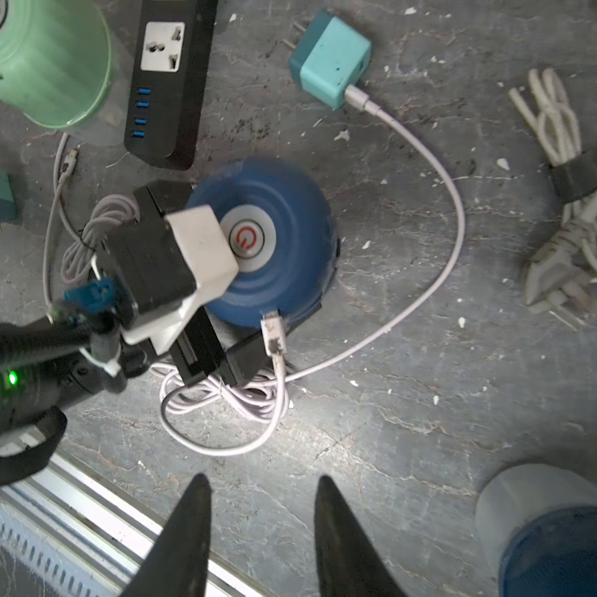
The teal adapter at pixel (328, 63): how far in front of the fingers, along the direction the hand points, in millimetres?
Approximately 213 millimetres.
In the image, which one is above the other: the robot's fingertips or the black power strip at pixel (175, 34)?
The black power strip at pixel (175, 34) appears above the robot's fingertips in the image.
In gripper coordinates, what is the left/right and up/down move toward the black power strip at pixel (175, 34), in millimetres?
Move 73 millimetres left and 144 millimetres up.
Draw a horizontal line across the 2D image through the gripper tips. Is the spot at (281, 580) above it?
No.
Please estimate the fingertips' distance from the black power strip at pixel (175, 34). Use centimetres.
Around 30.3 centimetres, I'd say.
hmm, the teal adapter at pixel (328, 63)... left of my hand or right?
Right, as far as I can tell.
